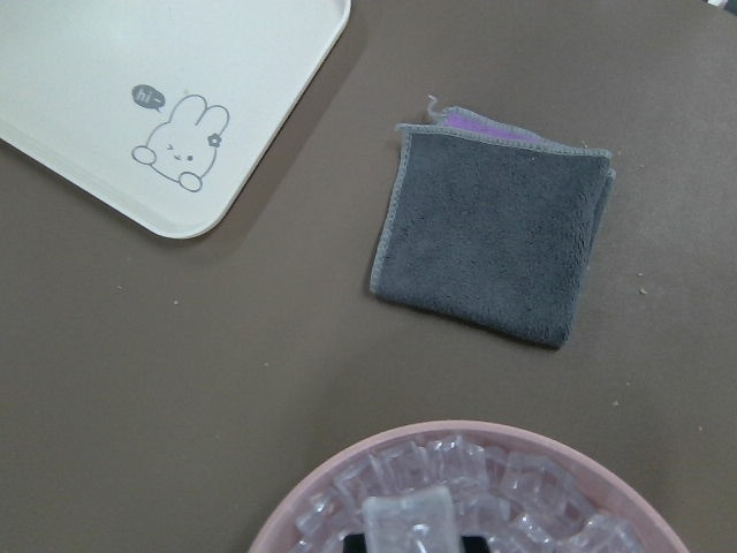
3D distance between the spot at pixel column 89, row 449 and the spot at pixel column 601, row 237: 14 inches.
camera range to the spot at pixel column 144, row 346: 14 inches.
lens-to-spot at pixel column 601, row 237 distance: 13 inches.
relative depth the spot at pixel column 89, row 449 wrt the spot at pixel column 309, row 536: 3 inches.
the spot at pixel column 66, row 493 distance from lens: 13 inches.
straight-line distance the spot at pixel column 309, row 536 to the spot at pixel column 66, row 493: 7 inches.
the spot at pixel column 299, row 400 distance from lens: 13 inches.
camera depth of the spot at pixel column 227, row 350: 13 inches.
